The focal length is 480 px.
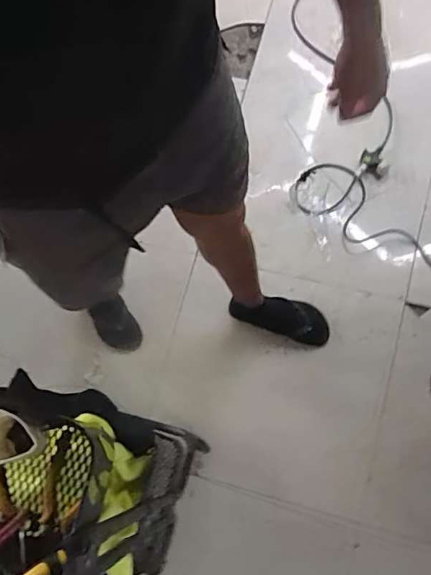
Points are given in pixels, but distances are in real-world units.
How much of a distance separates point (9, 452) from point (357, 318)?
973 mm

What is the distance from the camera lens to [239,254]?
1.032m

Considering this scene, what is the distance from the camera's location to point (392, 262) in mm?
1336

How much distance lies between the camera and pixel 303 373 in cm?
126.6

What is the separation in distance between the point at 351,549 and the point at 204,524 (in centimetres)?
38.3

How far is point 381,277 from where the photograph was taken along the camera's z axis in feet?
4.345

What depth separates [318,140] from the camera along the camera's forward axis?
1.507m

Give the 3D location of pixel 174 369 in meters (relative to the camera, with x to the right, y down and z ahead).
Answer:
(-0.114, 0.236, 1.294)

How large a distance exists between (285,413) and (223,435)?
0.582 feet

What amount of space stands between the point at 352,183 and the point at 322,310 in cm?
39.3

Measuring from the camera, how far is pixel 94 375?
4.239 ft

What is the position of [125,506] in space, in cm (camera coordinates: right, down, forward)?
(-15.3, 37.8, 77.0)

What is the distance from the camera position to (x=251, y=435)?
1.233 metres

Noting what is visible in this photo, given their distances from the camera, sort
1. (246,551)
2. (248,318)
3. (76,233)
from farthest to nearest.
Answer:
(248,318) > (246,551) > (76,233)

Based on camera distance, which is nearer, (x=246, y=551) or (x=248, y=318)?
(x=246, y=551)

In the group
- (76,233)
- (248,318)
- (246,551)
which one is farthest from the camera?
(248,318)

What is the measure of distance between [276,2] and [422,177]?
76.3cm

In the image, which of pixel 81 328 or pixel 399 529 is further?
pixel 81 328

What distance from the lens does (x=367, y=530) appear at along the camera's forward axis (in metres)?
1.120

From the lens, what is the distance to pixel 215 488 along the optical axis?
1.168 meters

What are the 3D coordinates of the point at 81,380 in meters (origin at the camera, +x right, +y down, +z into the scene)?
(-0.368, 0.268, 1.290)

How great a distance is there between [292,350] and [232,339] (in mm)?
169
